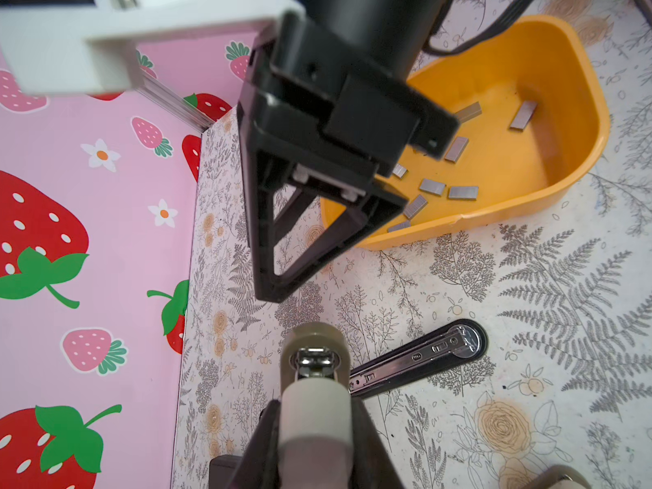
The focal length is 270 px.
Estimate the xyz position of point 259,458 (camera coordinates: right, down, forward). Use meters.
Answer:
(-0.016, 0.049, 0.064)

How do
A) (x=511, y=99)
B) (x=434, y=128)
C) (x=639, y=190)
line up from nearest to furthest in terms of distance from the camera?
1. (x=434, y=128)
2. (x=639, y=190)
3. (x=511, y=99)

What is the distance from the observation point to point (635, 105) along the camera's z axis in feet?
0.806

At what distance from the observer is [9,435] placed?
0.350m

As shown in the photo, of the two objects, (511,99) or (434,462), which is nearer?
(434,462)

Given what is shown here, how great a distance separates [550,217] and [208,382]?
528 millimetres

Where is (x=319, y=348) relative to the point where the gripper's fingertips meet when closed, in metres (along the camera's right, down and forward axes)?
(0.002, -0.019, 0.006)

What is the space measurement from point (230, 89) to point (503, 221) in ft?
2.222

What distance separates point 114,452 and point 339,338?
573mm

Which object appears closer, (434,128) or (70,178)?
(434,128)

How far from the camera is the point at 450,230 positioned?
0.922 feet

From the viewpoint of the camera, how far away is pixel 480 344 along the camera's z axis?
0.831 feet

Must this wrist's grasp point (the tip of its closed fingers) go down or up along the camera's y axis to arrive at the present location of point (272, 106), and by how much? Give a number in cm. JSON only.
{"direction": "up", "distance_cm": 9.3}

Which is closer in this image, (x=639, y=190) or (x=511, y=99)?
(x=639, y=190)

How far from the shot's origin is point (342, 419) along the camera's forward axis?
0.245ft

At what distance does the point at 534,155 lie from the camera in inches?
10.79

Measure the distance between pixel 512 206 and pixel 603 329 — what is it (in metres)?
0.115

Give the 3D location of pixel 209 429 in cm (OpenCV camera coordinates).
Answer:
(-19.4, 28.8, 43.7)

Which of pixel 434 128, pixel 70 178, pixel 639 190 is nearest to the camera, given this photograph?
pixel 434 128

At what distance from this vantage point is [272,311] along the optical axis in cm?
42.2

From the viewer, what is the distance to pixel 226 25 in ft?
0.280

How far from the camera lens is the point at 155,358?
0.522 metres

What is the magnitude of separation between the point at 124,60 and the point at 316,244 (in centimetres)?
9.4

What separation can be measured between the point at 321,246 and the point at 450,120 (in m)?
0.068

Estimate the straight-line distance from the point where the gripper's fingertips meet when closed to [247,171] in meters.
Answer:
0.081

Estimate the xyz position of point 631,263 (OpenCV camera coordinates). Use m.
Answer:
(0.238, 0.014, 0.222)

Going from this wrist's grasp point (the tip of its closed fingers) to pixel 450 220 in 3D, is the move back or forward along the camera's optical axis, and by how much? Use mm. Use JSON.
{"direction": "forward", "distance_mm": 149}
